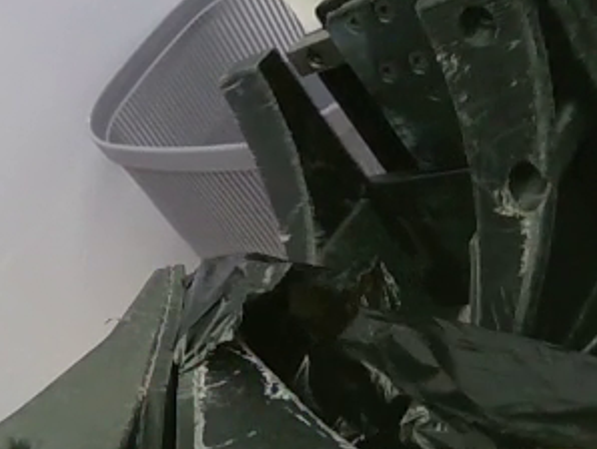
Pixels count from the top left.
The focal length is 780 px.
<question>I'm wondering how far pixel <227, 47> is from pixel <501, 303>.
(a) 11.5 in
(b) 41.0 in
(c) 21.7 in</question>
<answer>c</answer>
<question>Pixel <191, 417> is how far from the camera?
(a) 3.3 in
(b) 5.0 in
(c) 1.4 in
(d) 2.2 in</question>
<answer>a</answer>
<question>What's the range from the camera to pixel <501, 303>?
(a) 6.2 in
(b) 3.7 in
(c) 10.4 in</question>
<answer>a</answer>
<question>Give me the range from the camera to pixel <227, 47>.
(a) 17.4 in
(b) 26.5 in
(c) 11.4 in</question>
<answer>b</answer>
<question>What depth does the camera see pixel <43, 141> at?
(a) 37.9 in
(b) 23.2 in</question>
<answer>b</answer>
<question>Does the camera see pixel <375, 433> at a greater distance than pixel <139, 161>?
(a) No
(b) Yes</question>
<answer>a</answer>
